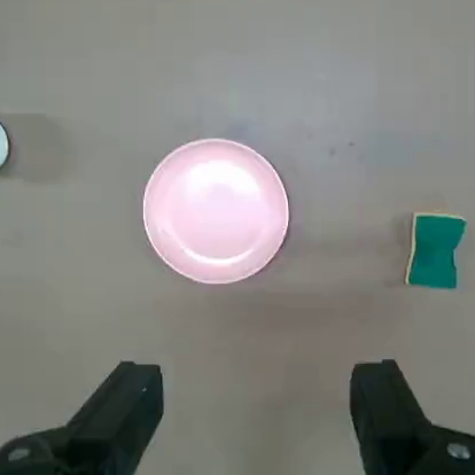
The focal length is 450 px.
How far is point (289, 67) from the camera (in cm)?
60.4
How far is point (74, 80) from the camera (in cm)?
60.8
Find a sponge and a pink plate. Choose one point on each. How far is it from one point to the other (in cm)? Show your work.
Sponge: at (436, 232), depth ≈ 61.2 cm
Pink plate: at (217, 209), depth ≈ 63.0 cm
Difference across the image ≈ 30.7 cm
Depth difference = 63.0 - 61.2 = 1.8 cm
Distance = √(difference across the image² + depth difference²) = √(30.7² + 1.8²) = 30.8 cm
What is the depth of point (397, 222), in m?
0.635
